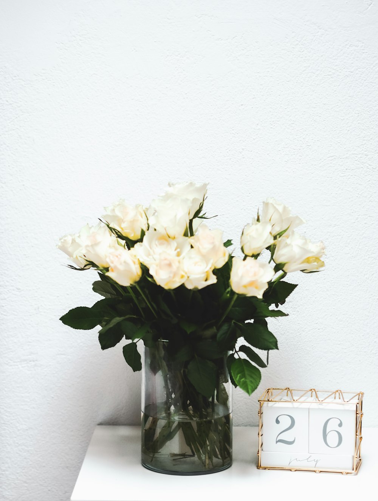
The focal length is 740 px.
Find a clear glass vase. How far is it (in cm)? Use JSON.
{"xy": [183, 418], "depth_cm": 102.8}
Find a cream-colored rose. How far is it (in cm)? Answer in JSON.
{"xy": [160, 246], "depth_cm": 94.0}
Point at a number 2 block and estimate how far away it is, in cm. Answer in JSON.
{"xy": [285, 427], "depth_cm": 105.8}
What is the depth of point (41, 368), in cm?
124.6
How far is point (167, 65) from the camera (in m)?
1.248
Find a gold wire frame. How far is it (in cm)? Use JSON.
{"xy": [327, 399], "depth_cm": 118.0}
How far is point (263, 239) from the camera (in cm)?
97.3
